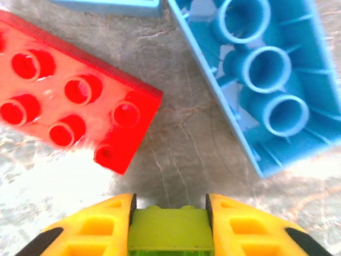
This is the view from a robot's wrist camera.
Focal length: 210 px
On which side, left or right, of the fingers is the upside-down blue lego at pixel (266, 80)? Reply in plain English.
Relative to the gripper, the upside-down blue lego at pixel (266, 80) is on the right.
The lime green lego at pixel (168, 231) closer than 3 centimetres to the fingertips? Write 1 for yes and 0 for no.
1
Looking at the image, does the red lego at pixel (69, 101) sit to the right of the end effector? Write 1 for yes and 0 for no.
0
